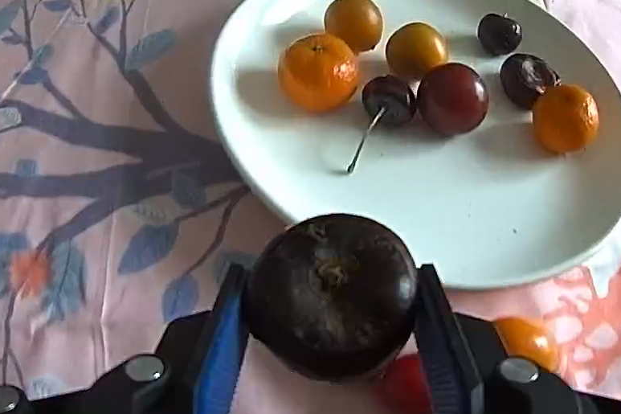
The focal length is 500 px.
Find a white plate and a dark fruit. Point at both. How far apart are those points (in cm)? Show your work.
White plate: pixel (483, 207), depth ~ 25.0 cm
Dark fruit: pixel (331, 287), depth ~ 10.6 cm
Gap across the image ~ 8.0 cm
Depth gap = 25.0 - 10.6 = 14.4 cm
Total distance = sqrt(gap across the image**2 + depth gap**2) = sqrt(8.0**2 + 14.4**2) = 16.5 cm
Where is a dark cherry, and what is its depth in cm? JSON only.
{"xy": [523, 76], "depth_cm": 29.0}
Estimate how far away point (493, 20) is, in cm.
31.8
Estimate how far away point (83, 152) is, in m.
0.25
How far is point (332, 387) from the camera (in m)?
0.19
